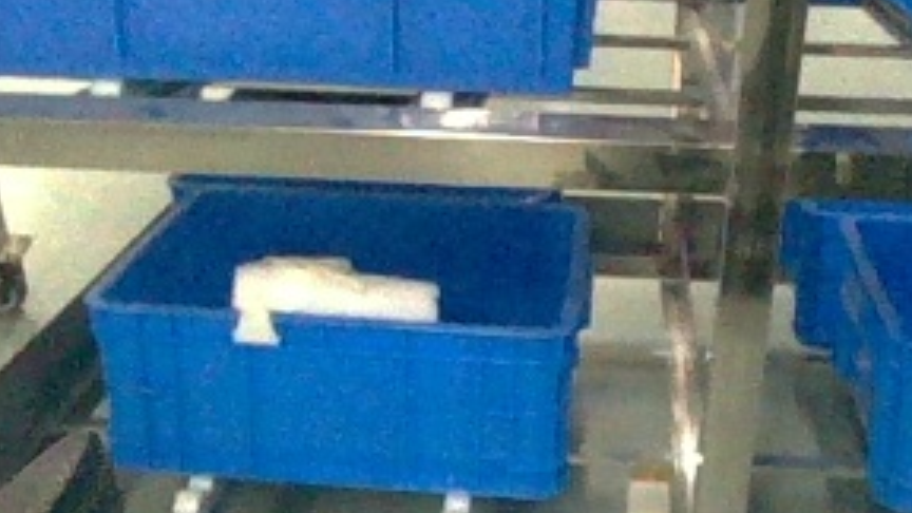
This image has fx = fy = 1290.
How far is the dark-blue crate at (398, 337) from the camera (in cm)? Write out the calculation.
Actual size ≈ 41.3 cm
Endpoints: (92, 317), (575, 350)
Size in pixels = √((575 - 92)² + (350 - 317)²) = 484 px
Depth = focal length × actual size / size in pixels = 1290 × 41.3 / 484 = 110.1 cm
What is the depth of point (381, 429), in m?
1.118
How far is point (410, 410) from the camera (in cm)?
110.8
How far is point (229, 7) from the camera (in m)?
0.874
